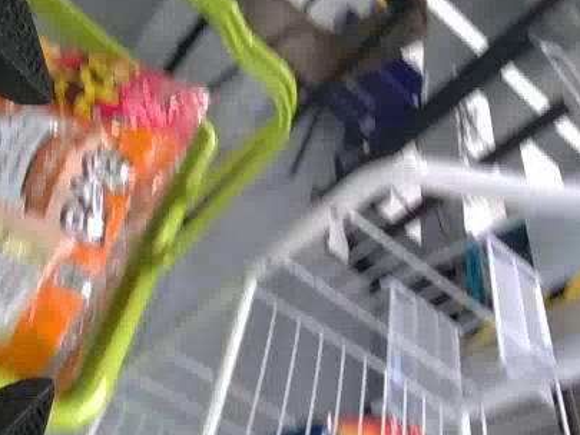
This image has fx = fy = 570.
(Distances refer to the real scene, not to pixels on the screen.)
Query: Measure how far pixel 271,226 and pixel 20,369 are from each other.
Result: About 1.73 m
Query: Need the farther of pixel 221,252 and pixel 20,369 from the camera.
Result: Pixel 221,252
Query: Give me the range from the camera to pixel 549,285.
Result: About 2.00 m
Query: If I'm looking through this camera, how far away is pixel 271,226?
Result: About 2.01 m
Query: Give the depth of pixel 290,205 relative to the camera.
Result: About 2.13 m
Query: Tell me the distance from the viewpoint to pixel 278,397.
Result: About 1.60 m
